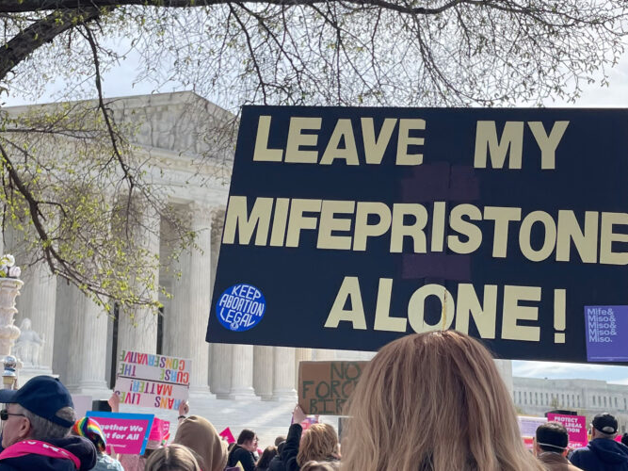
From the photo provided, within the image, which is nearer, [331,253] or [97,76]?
[331,253]

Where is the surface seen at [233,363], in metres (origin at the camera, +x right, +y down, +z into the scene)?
(-4.00, 6.38, 47.35)

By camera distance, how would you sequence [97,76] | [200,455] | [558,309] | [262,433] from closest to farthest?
[558,309], [200,455], [97,76], [262,433]

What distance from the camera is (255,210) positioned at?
16.7 ft

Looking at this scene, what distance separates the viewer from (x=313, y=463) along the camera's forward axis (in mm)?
5724

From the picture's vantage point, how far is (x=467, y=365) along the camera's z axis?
1.92 meters

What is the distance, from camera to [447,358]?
1.93 m

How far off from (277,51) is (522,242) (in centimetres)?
621

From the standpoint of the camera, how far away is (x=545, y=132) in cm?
487

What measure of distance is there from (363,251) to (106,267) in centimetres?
879

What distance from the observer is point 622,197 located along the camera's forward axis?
469 cm

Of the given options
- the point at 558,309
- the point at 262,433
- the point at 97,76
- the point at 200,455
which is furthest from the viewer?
the point at 262,433

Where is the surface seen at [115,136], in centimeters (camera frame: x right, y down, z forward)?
(-267, -134, 1275)

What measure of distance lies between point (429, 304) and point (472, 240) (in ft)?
1.28

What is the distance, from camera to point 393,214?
487 cm

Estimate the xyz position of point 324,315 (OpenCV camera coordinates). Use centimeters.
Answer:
(5, 40, 479)

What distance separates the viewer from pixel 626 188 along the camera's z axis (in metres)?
4.71

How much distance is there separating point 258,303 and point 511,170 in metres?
1.47

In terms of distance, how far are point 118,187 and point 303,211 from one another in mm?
8020

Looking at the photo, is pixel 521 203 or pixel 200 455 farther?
pixel 200 455

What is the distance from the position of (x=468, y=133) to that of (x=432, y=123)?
0.65 feet

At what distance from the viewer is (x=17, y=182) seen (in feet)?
38.3

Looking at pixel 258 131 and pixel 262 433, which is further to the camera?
pixel 262 433
